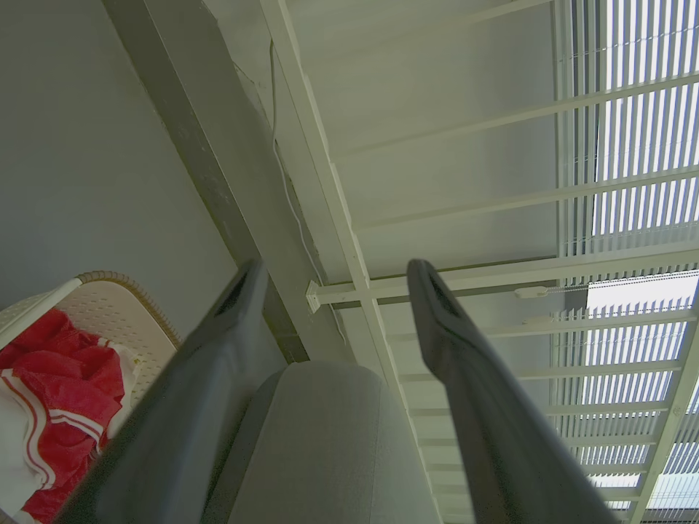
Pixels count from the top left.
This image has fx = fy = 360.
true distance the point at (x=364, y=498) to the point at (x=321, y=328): 58.1 centimeters
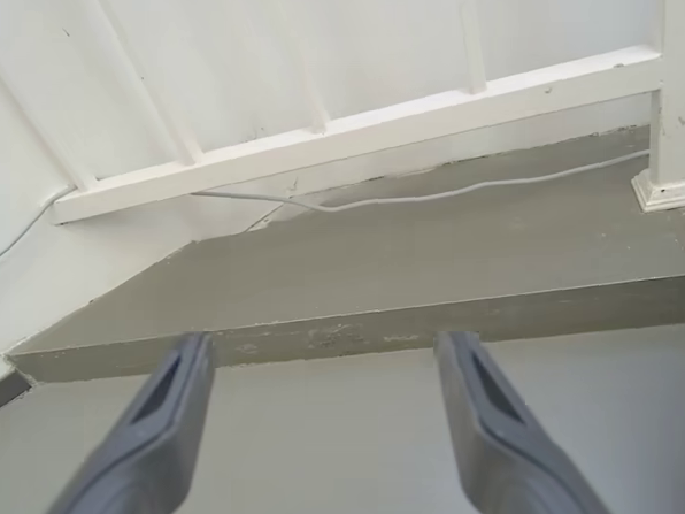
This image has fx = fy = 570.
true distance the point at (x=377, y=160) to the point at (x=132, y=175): 39.1 centimeters
